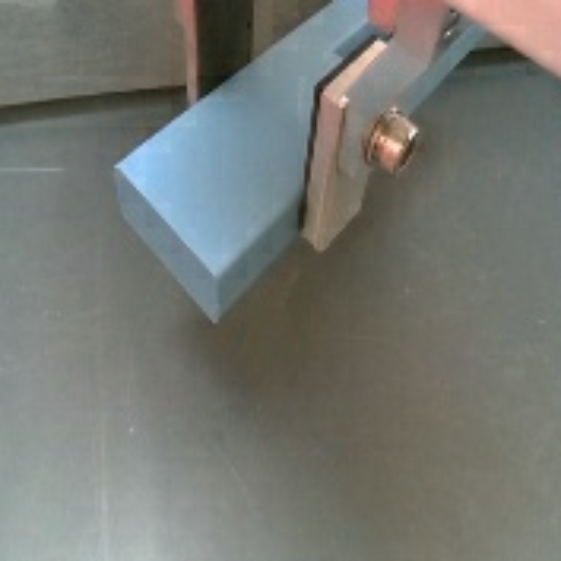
What's the camera's distance to the spot at 150,232? No need to be exact. Tell me briefly.
I'd estimate 13 cm.
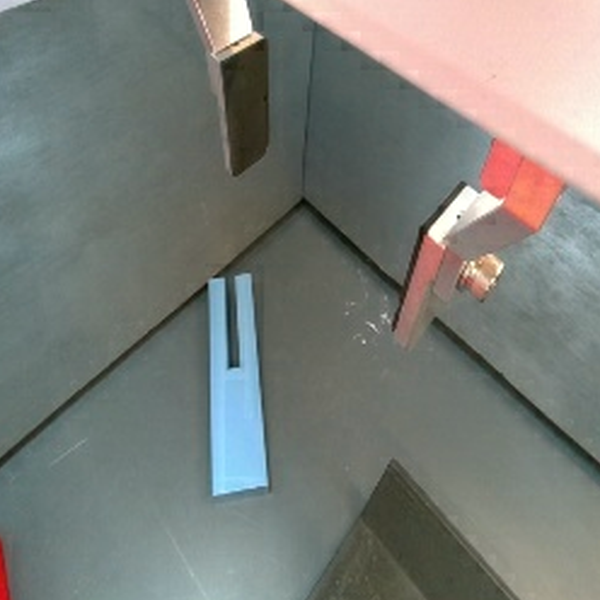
What's the camera's distance to the spot at 175,448? No need to be exact. Tell me briefly.
I'd estimate 29 cm.
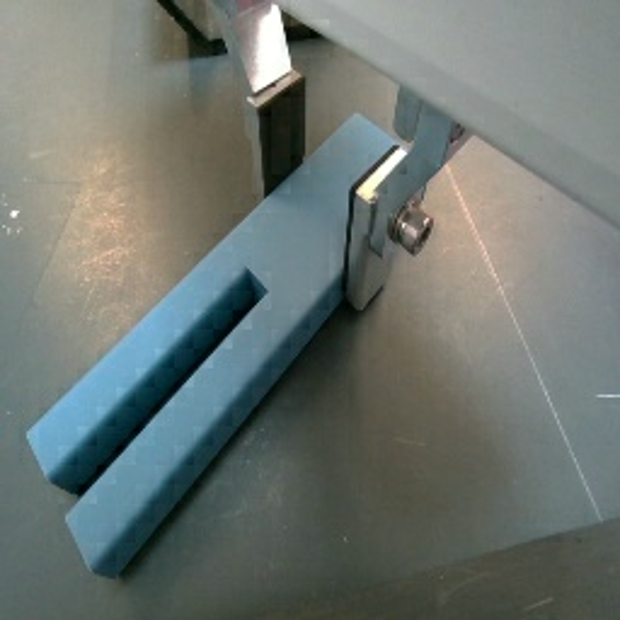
What's the camera's distance to the spot at 47,371? No need to be exact. Tell me briefly.
I'd estimate 13 cm.
